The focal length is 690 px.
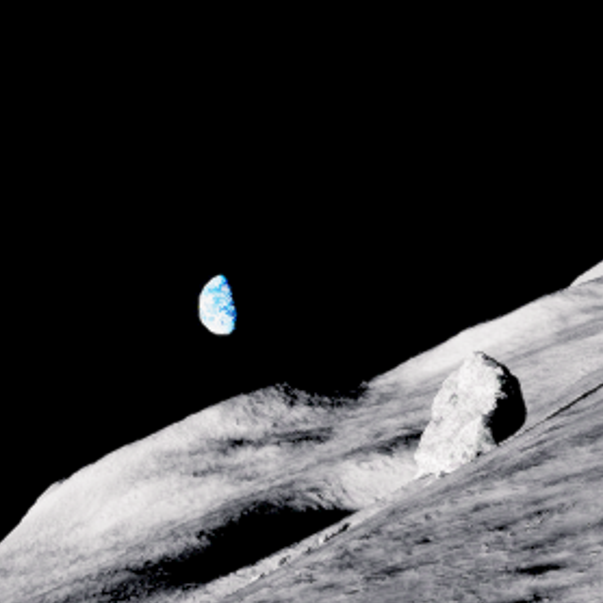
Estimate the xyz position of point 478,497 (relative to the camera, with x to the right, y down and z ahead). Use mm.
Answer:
(3736, 4320, 14760)

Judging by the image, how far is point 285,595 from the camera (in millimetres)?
13737

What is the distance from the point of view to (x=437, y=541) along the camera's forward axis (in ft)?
39.5

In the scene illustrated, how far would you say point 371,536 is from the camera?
16554 mm

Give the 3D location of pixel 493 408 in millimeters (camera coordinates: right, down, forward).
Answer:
(10303, 6300, 38816)

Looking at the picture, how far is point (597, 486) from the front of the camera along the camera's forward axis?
1059 cm

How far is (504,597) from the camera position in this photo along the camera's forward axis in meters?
7.09

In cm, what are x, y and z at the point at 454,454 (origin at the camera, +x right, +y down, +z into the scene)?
(820, 869, 3798)

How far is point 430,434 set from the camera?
136 ft

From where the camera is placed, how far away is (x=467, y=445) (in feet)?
124

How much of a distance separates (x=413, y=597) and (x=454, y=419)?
3294cm

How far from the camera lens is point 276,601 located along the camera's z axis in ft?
43.9

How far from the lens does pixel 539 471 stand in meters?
14.3
